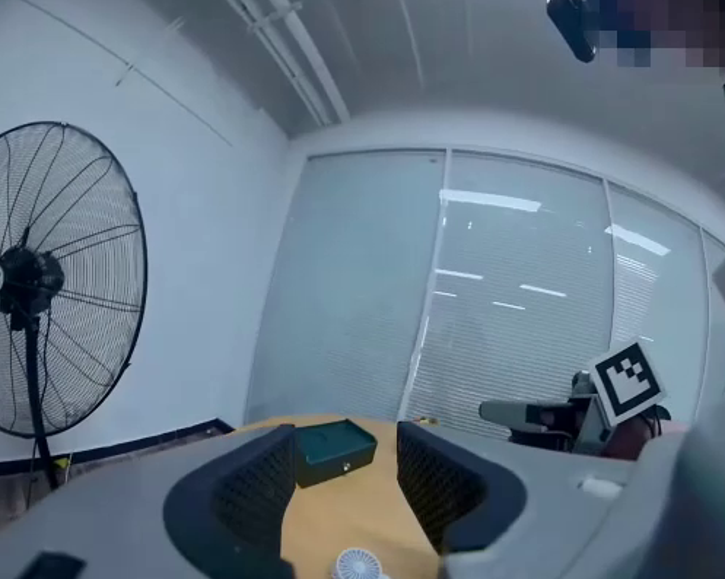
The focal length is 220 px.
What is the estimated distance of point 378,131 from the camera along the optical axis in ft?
5.25

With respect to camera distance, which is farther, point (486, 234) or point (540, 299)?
point (486, 234)

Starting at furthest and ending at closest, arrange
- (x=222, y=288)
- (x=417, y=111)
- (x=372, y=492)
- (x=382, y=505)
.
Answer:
(x=417, y=111) > (x=222, y=288) > (x=372, y=492) > (x=382, y=505)

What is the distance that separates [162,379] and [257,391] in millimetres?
677

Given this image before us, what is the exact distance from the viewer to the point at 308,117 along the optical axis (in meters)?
1.91

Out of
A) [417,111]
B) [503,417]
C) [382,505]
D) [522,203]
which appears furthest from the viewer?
[417,111]

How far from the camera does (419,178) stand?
142.3 centimetres

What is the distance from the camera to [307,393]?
132.8 cm

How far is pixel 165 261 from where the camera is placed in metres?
1.01

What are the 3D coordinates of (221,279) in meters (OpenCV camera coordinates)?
(-0.977, -0.087, 1.366)

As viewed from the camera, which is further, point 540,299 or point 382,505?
point 540,299

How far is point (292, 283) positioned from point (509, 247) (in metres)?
1.42

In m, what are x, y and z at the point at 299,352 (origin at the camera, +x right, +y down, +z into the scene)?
(-0.422, 0.421, 1.408)

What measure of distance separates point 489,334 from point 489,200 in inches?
32.25

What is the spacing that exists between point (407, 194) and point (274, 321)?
50.30 inches

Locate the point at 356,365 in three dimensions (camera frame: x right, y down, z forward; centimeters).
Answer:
(-3.3, 45.7, 127.5)

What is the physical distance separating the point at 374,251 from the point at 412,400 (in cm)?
92.5

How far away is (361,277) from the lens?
1.39m

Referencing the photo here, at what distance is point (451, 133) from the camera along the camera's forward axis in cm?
141.4

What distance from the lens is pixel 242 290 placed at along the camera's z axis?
1.54m

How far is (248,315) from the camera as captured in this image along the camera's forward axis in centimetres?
156.0

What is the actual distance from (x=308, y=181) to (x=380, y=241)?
0.85 meters

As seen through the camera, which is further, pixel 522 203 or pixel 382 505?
pixel 522 203
